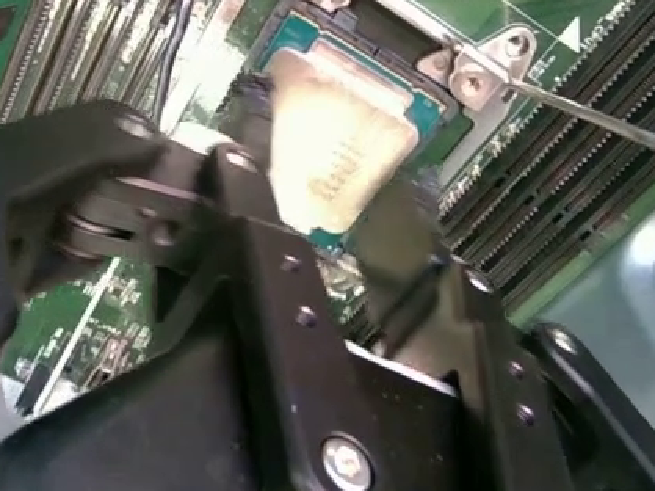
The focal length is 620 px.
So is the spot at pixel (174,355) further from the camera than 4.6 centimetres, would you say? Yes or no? yes
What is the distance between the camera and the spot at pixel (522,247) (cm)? 18.2 centimetres
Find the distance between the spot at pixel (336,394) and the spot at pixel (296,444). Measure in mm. 10 millimetres
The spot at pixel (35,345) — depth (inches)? 8.3 inches
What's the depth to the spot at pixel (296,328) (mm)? 76 millimetres
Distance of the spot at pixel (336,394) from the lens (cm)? 7.1 centimetres
